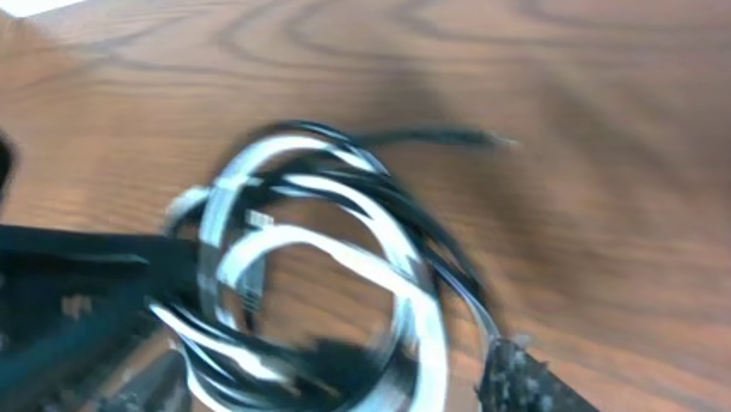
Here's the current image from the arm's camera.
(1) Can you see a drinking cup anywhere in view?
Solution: No, there's no cup in view.
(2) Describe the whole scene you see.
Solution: A loosely coiled bundle of black and white cables lies on a brown wood-grain surface. Dark parts that look like your gripper come in from the left and bottom edges. The picture is blurry, as if the camera was moving.
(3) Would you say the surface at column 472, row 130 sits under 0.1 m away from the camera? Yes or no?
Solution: no
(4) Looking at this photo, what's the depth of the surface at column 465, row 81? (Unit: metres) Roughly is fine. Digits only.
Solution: 0.37
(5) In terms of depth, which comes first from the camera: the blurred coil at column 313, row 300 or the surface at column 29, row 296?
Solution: surface at column 29, row 296
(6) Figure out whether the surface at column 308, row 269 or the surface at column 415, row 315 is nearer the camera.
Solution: surface at column 415, row 315
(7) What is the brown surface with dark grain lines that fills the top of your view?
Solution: A wooden tabletop
